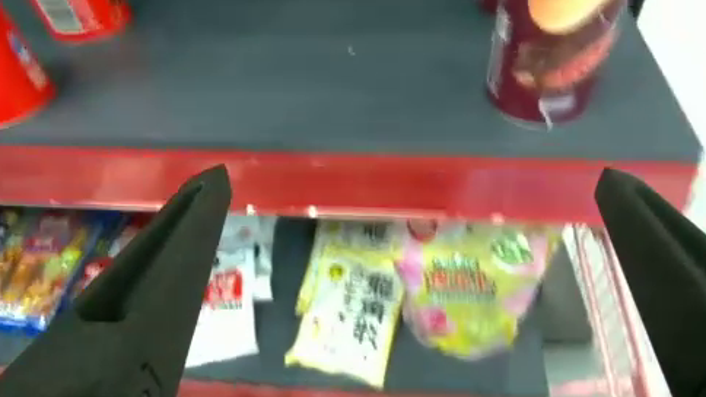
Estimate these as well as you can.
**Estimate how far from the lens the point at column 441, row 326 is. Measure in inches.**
23.1 inches

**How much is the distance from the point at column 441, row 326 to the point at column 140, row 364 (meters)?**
0.543 meters

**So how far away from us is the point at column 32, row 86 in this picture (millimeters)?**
333 millimeters

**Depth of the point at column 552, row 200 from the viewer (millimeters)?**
277 millimeters

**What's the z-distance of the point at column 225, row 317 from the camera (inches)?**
25.9 inches

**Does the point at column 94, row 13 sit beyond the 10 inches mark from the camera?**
yes

